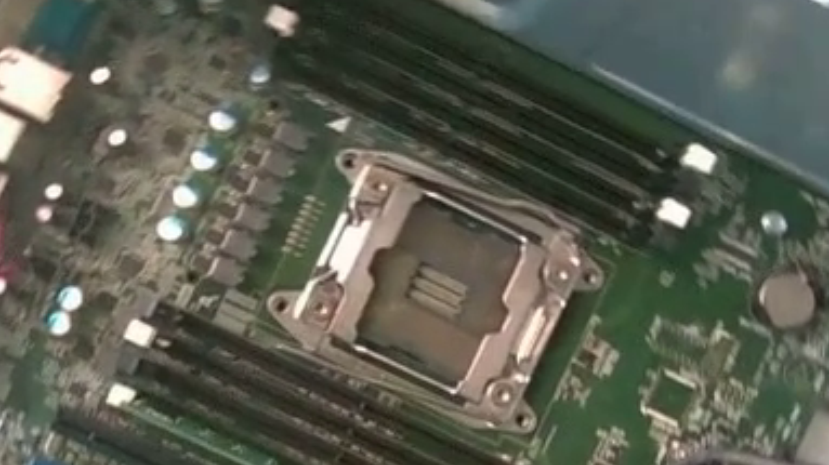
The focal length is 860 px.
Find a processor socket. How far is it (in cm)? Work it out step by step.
Pixel: (440, 290)
Edges: (332, 237), (550, 336)
Size in the image = sqrt((550 - 332)**2 + (336 - 237)**2) = 239 px
Physical size ~ 8.5 cm
Distance from the camera = focal length * physical size / size in the image = 860 * 8.5 / 239 = 30.6 cm
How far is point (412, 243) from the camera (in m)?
0.30
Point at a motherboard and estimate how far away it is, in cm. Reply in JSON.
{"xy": [377, 301], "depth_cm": 30.1}
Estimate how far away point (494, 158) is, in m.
0.30
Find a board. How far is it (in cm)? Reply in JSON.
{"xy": [665, 366], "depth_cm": 30.8}
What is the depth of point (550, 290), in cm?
30.2
